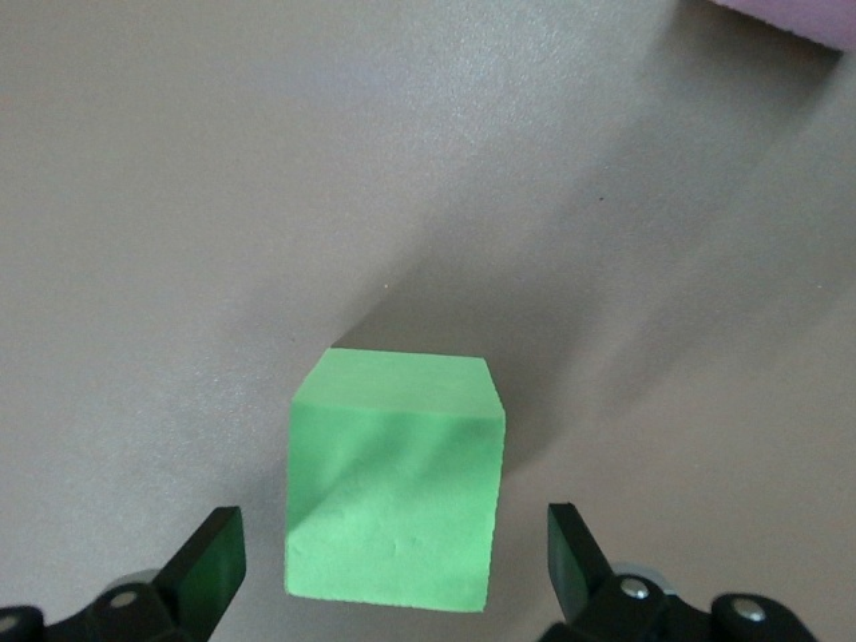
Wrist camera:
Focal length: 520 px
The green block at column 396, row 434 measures 0.05 m across.
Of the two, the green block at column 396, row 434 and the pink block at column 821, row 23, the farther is the pink block.
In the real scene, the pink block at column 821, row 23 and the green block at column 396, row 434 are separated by 0.18 m, point to point.
